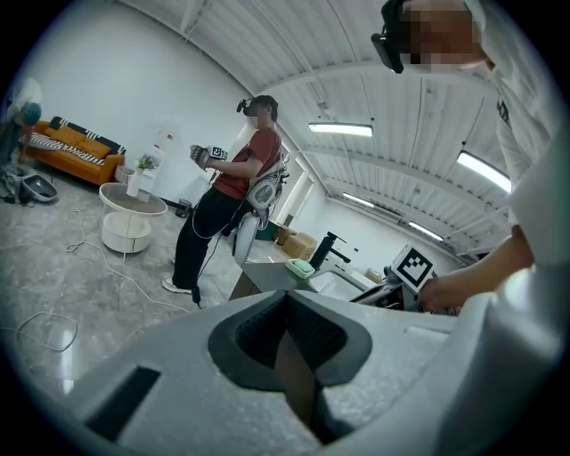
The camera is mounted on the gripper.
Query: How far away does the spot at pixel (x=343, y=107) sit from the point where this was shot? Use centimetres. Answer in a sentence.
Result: The estimated depth of the spot at pixel (x=343, y=107) from the camera is 168.3 cm.
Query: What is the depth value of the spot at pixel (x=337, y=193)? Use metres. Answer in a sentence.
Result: Seen from the camera, the spot at pixel (x=337, y=193) lies at a depth of 4.947 m.
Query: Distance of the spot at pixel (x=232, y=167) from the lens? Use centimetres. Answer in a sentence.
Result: The spot at pixel (x=232, y=167) appears at a camera distance of 66.4 cm.
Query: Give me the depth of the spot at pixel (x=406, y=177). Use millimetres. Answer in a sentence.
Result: Along the camera's viewing axis, the spot at pixel (x=406, y=177) is 2255 mm out.
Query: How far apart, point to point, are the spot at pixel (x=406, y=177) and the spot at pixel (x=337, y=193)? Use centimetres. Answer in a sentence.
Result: Measured point to point, the spot at pixel (x=406, y=177) and the spot at pixel (x=337, y=193) are 276.5 cm apart.
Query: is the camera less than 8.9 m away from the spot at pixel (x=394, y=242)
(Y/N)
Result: Y
